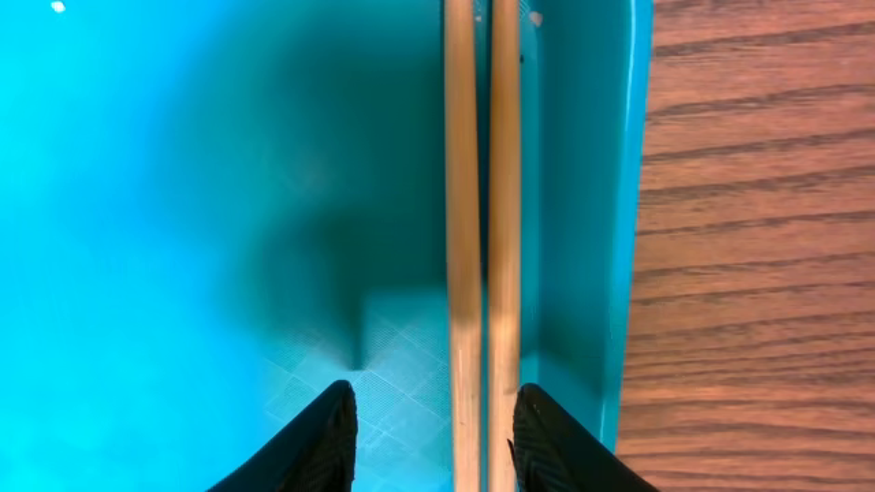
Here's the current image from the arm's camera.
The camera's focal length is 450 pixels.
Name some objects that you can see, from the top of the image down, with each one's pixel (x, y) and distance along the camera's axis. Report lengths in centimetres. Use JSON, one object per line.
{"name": "wooden stick", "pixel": [460, 69], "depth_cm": 8.2}
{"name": "wooden stick", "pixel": [505, 141], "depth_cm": 8.6}
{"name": "blue plastic tray", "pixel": [215, 215], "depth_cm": 9.4}

